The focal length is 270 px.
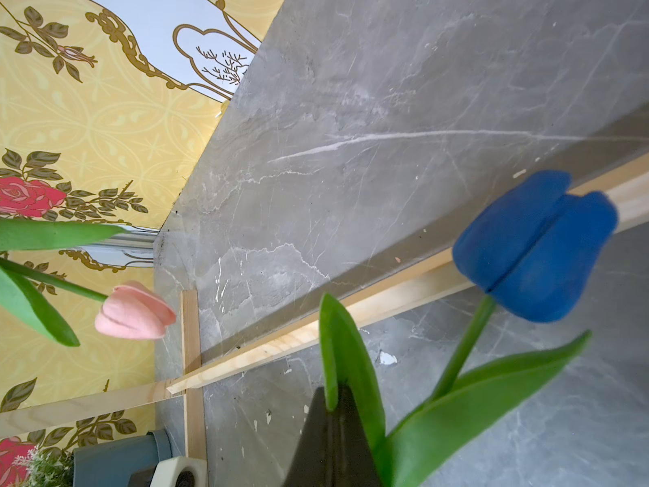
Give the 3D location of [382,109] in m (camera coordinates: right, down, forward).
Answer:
(0.046, -0.099, 0.217)

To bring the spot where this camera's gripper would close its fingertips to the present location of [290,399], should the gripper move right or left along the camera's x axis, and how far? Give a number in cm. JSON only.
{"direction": "left", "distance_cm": 3.4}

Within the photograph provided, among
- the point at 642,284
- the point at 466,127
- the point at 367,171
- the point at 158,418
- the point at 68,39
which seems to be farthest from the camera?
the point at 158,418

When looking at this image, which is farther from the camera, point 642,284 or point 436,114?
point 436,114

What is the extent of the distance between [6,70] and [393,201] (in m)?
0.541

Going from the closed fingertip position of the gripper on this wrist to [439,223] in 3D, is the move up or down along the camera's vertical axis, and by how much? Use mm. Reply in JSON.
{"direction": "up", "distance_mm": 63}

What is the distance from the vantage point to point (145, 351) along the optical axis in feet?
2.157

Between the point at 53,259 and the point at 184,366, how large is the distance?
0.484 meters

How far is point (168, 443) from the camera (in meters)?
0.482

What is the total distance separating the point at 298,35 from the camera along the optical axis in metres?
0.317

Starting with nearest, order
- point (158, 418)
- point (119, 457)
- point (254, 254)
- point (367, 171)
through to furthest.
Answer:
point (367, 171)
point (254, 254)
point (119, 457)
point (158, 418)

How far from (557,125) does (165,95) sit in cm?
52.8

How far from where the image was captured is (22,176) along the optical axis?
507 mm

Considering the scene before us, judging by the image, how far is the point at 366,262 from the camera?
0.212 meters

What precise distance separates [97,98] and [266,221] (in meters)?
0.359

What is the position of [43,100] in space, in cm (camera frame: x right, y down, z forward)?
(-42.1, -19.9, 41.5)

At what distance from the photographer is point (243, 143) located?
0.393 metres

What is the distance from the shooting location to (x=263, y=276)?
31.7 centimetres

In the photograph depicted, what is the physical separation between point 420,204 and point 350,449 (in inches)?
5.91

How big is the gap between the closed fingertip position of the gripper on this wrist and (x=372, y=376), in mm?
17

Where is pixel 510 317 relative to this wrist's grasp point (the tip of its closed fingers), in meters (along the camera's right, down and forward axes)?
(0.095, -0.015, 0.047)

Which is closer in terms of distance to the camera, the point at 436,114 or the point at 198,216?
the point at 436,114

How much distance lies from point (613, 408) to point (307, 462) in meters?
0.135

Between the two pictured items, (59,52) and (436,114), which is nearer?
(436,114)

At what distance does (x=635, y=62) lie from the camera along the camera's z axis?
118 millimetres

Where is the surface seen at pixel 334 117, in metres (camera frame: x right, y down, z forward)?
(0.010, -0.110, 0.257)

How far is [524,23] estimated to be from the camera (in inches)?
5.96
